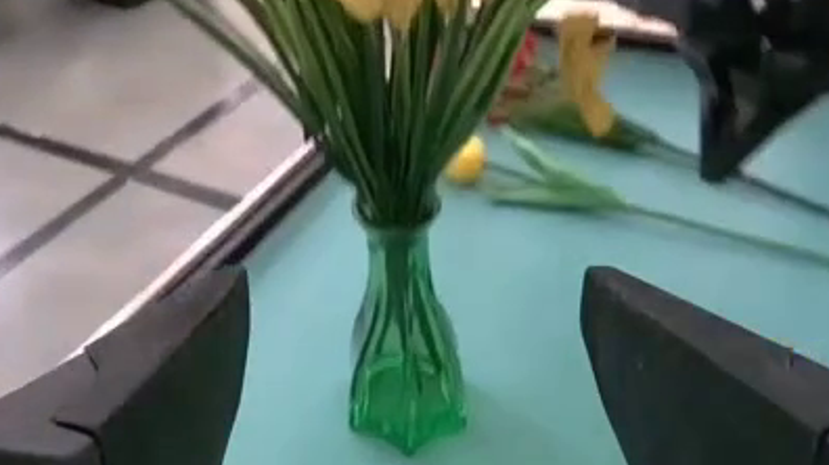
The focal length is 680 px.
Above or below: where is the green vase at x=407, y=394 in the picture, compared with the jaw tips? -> Below.
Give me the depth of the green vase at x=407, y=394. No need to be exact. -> Roughly 315 mm.
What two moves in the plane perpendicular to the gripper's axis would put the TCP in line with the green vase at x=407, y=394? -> Right by 10 mm, then down by 144 mm.
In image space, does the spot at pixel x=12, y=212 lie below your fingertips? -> No.
